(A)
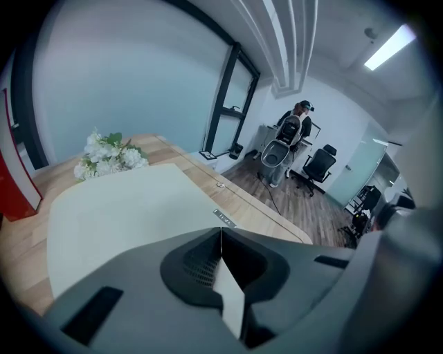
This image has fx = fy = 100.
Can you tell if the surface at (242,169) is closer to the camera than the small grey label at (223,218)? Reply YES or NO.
NO
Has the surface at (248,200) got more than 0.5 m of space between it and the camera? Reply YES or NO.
NO
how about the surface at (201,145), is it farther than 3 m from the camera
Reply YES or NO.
NO
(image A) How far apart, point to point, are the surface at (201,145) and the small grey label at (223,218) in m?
1.40 m
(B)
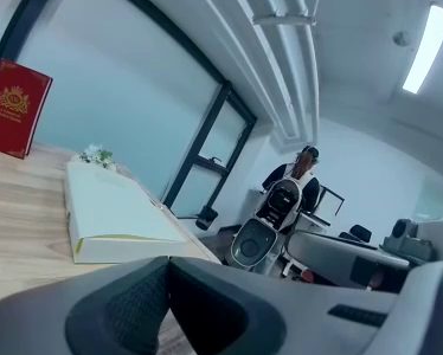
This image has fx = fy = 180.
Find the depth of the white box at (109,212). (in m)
0.30 m
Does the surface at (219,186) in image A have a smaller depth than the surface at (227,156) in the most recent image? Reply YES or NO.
YES
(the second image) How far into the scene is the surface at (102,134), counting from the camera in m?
1.03 m
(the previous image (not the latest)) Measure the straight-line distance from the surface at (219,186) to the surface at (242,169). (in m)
1.73 m
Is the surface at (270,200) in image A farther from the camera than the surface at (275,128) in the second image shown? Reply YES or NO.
NO
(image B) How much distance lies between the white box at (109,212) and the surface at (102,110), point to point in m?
1.02 m
